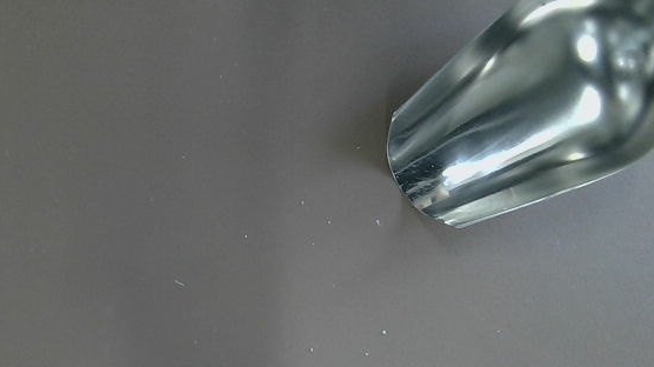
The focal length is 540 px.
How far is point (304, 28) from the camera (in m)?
0.300
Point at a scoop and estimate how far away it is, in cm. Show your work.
Pixel: (541, 98)
Edge pixels: (497, 18), (613, 172)
Span in the image = √((613 - 497)² + (172 - 18)²) = 193 px
Actual span ≈ 9.7 cm
Distance = focal length × actual span / span in the image = 540 × 9.7 / 193 = 27.1 cm
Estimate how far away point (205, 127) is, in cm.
30.5
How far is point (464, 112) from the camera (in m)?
0.283
